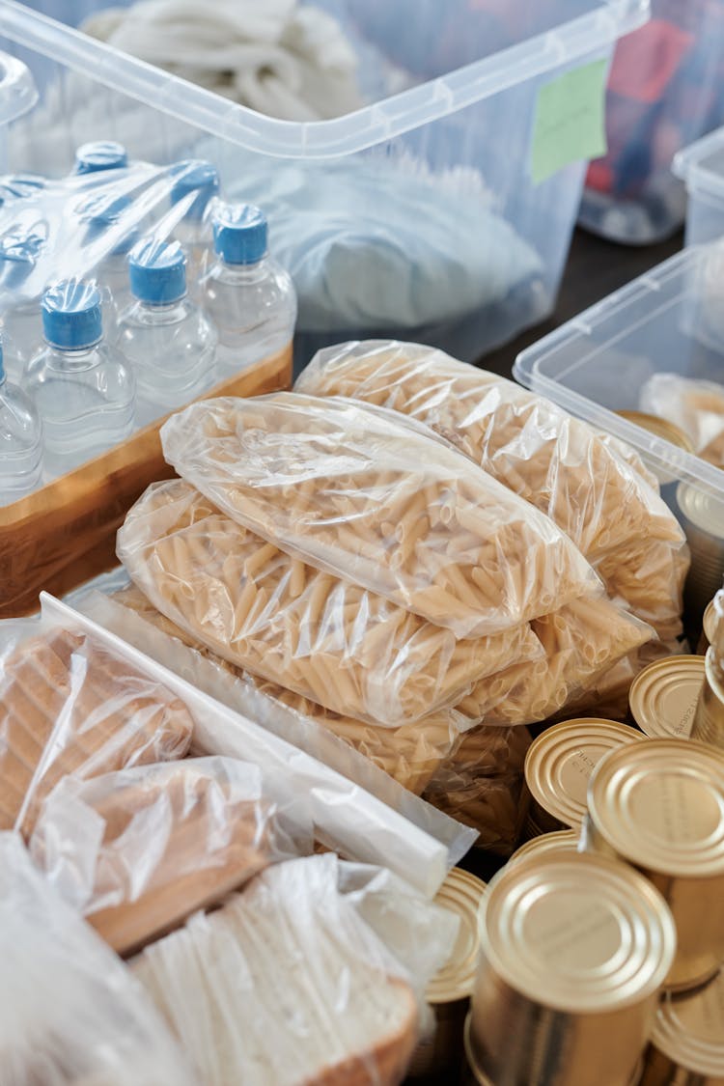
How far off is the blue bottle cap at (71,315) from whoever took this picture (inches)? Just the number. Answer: 37.0
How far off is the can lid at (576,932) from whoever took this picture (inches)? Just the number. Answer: 30.0
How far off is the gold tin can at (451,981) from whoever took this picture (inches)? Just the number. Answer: 32.1
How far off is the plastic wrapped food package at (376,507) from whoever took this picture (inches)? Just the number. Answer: 36.2
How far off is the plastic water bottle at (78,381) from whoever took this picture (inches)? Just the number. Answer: 38.5
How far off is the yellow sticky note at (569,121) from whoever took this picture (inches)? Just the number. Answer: 51.2
